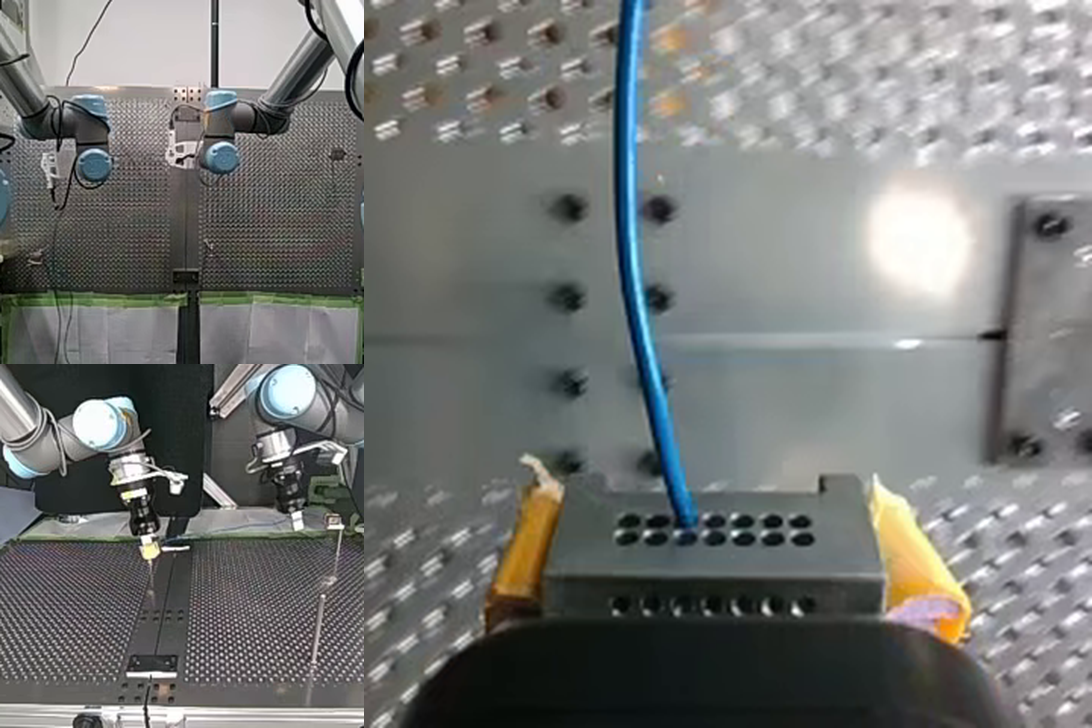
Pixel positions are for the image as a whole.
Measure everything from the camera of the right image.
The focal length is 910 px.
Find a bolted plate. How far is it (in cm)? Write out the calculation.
Pixel: (1072, 332)
Opposite edges: (1055, 461), (1086, 196)
Size in the image = sqrt((1086 - 1055)**2 + (461 - 196)**2) = 267 px
Real size ~ 9.8 cm
Distance from the camera = focal length * real size / size in the image = 910 * 9.8 / 267 = 33.4 cm
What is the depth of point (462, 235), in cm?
31.0
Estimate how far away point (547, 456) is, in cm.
33.0
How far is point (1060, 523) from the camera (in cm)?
35.9
